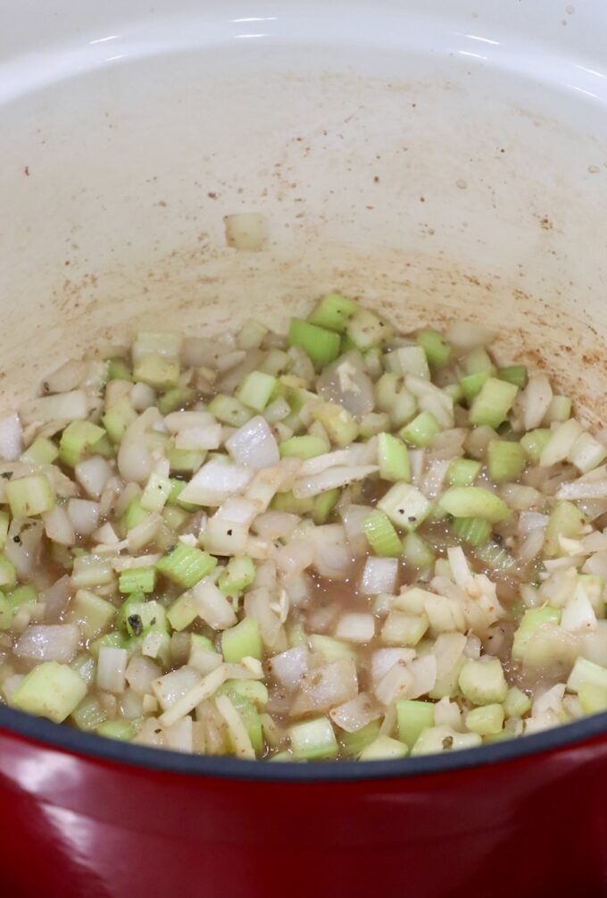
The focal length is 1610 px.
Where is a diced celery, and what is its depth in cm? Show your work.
Pixel: (50, 692)
Edge pixels: (12, 697), (85, 685)
Size in the image = √((85 − 12)² + (697 − 685)²) = 74 px
Physical size ≈ 1.8 cm
Depth = focal length × physical size ÷ size in the image = 1610 × 1.8 ÷ 74 = 39.2 cm
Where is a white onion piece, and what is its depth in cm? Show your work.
Pixel: (331, 480)
Edge pixels: (293, 490), (377, 467)
Size in the image = √((377 − 293)² + (490 − 467)²) = 87 px
Physical size ≈ 2.4 cm
Depth = focal length × physical size ÷ size in the image = 1610 × 2.4 ÷ 87 = 44.4 cm
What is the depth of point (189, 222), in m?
0.448
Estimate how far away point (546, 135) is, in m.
0.417
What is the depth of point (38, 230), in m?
0.428
